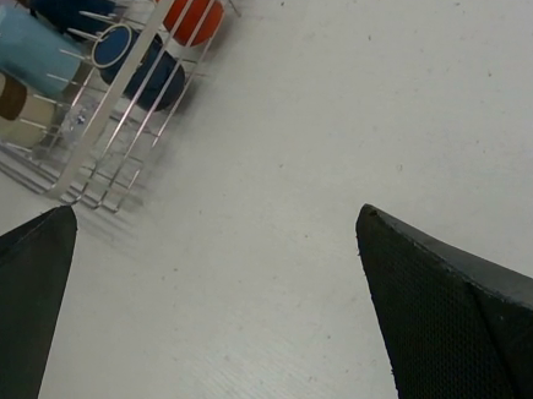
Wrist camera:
> If I wanted my jaws lined up with the orange mug, how far would I slide sideways, in centimeters?
left: 1.3
> Compute the distance along the gripper's forward axis from the finger tips to the orange mug. I need it in centimeters. Just the number.
34.3
